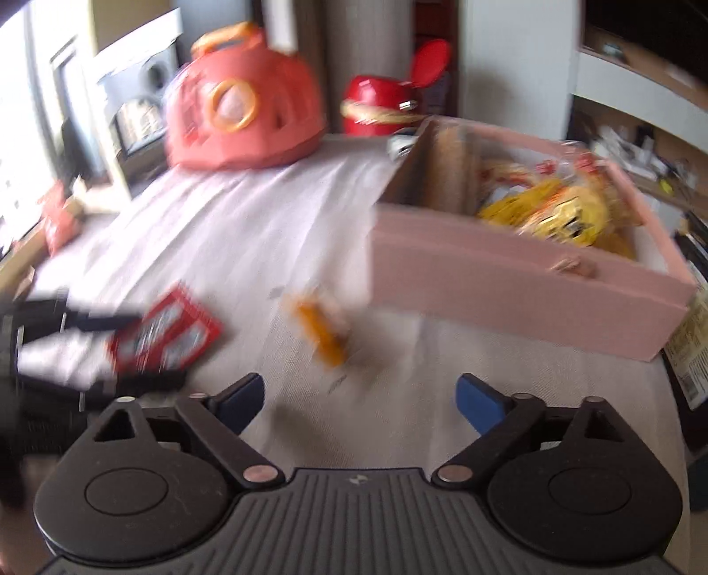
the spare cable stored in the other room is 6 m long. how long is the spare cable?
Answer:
the spare cable is 6 m long.
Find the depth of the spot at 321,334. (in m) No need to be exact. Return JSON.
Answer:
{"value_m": 0.16}
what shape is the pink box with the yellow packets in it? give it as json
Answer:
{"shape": "rectangular"}
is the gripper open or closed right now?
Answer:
the gripper is open, with a wide gap between its two fingers.
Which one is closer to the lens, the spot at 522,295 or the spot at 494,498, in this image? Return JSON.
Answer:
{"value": "spot at 494,498"}
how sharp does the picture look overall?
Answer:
pretty blurry, with soft focus
